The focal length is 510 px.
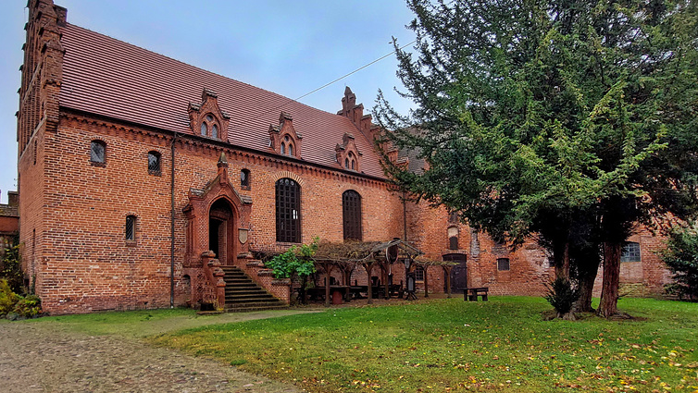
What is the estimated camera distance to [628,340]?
9152 mm

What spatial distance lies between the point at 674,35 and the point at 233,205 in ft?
51.7

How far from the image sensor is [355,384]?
6424 mm

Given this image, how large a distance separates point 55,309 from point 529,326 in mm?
13821

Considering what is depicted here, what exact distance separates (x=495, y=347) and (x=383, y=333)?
2.49 m

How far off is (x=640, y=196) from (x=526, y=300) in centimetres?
1079

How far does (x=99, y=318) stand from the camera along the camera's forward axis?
579 inches

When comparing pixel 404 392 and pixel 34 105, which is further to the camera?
pixel 34 105

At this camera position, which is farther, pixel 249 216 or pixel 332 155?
pixel 332 155

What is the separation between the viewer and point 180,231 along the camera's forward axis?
19339mm

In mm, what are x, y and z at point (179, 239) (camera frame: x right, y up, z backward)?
(-6491, -1656, -19229)

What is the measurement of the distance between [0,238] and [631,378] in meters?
21.7

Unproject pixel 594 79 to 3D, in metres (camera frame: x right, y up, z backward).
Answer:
(4.69, 2.27, -10.02)

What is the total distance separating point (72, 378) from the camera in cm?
695

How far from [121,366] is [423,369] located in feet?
14.8

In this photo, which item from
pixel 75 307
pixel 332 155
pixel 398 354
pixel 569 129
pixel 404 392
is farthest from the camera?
pixel 332 155

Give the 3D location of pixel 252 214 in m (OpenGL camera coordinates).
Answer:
(-4.22, -0.76, -22.02)

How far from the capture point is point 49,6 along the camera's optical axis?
1789 centimetres

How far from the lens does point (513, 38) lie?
36.0ft

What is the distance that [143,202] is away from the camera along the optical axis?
18255mm

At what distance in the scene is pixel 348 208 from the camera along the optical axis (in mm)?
27356

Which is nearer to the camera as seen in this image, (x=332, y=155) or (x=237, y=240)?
(x=237, y=240)

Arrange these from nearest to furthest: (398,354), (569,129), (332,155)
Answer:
1. (398,354)
2. (569,129)
3. (332,155)
